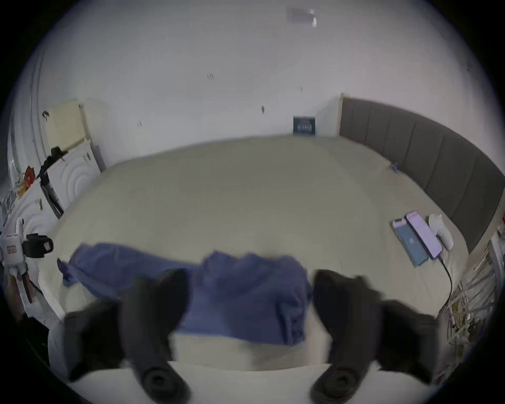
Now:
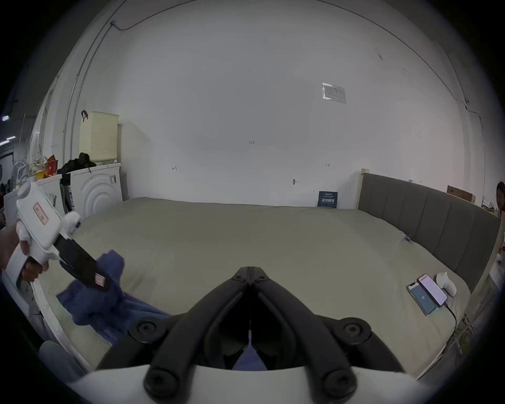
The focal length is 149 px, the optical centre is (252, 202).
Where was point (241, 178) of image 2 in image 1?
[206, 114]
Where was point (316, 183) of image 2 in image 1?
[289, 109]
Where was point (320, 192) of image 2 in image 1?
[295, 119]
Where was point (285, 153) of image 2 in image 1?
[249, 82]
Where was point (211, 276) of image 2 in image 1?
[161, 212]
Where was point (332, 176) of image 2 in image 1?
[307, 101]
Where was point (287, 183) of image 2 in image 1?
[255, 112]
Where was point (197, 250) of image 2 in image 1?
[154, 192]
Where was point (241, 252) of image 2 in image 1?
[193, 184]
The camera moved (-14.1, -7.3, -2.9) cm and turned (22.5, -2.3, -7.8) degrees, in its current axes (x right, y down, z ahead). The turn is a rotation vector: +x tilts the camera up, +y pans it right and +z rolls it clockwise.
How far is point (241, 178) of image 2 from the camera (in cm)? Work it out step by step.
Match in image 1: (206, 114)
Lens distortion: too large to triangulate
Depth: about 111.7 cm
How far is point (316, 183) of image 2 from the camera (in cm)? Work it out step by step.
Match in image 1: (289, 109)
Lens distortion: too large to triangulate
Depth: about 110.6 cm
